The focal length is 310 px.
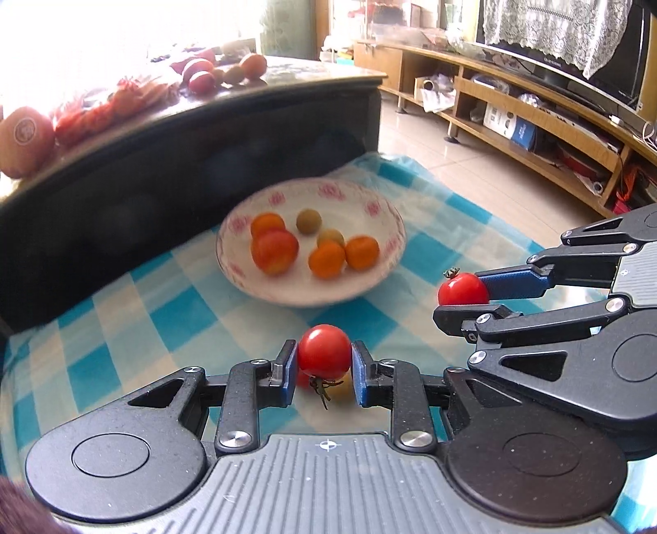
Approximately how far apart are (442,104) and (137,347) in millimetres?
1309

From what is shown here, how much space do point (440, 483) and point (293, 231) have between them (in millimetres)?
281

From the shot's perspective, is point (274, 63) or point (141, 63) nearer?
point (141, 63)

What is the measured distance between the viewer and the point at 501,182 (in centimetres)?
91.6

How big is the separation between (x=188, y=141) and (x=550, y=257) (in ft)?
1.015

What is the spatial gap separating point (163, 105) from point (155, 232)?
143 mm

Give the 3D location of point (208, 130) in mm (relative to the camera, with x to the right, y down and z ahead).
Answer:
(-118, -147, 264)

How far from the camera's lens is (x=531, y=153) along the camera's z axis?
0.844 m

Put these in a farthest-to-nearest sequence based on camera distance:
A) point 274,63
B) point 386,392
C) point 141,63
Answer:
point 274,63, point 141,63, point 386,392

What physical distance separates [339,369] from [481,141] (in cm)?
137.3

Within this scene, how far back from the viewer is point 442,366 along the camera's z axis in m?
0.216

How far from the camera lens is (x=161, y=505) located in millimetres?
39

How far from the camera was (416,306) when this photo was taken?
0.253 m

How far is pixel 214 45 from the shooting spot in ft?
1.964

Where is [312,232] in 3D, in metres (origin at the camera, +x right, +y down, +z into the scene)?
(-0.015, -0.045, 0.303)

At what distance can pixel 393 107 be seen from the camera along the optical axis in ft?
4.759

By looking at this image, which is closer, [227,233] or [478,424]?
[478,424]

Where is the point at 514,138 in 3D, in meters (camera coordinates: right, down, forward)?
(0.682, -0.511, 0.882)

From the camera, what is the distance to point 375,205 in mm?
304

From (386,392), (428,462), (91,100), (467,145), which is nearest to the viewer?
(428,462)

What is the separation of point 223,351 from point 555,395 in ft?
0.733

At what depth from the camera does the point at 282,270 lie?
0.863ft
